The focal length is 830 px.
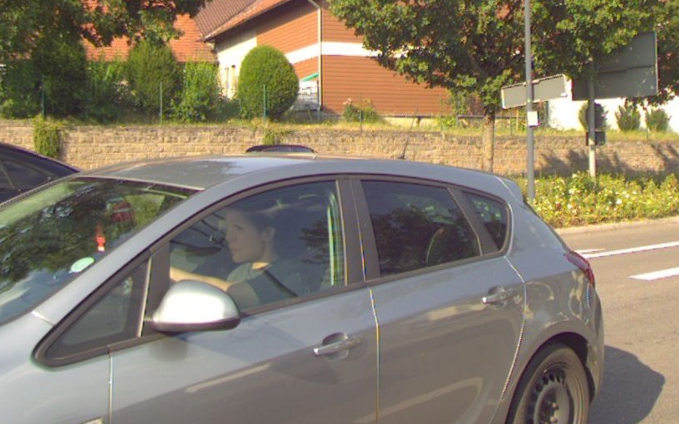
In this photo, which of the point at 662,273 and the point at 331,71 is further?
the point at 331,71

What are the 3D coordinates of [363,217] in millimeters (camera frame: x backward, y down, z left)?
(-3184, 20, -89)

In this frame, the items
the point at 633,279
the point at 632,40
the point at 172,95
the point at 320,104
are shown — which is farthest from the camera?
the point at 320,104

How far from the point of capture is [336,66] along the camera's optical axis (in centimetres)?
3034

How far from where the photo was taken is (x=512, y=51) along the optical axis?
2138 cm

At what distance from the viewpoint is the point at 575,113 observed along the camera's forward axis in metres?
35.1

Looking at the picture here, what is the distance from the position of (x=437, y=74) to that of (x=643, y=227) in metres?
6.63

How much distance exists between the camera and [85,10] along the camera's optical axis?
32.9 ft

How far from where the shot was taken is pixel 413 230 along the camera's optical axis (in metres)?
3.94

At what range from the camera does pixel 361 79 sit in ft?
101

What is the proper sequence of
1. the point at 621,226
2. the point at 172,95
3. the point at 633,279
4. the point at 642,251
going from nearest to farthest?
the point at 633,279
the point at 642,251
the point at 621,226
the point at 172,95

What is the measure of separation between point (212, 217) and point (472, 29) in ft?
51.9

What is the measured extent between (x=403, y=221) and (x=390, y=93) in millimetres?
28431

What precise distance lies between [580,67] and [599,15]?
1.66 m

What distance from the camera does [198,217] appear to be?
2682 mm

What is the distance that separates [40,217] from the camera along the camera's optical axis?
3494 millimetres

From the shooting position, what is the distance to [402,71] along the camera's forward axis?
19867 millimetres

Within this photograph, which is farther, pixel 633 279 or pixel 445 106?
pixel 445 106

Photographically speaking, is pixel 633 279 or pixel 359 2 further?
pixel 359 2

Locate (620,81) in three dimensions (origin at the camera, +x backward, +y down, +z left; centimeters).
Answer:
(-1949, -296, -661)

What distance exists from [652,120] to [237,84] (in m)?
19.8

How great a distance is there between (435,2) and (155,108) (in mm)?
12094

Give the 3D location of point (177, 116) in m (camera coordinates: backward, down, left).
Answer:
(-25.97, -2.89, 5.12)
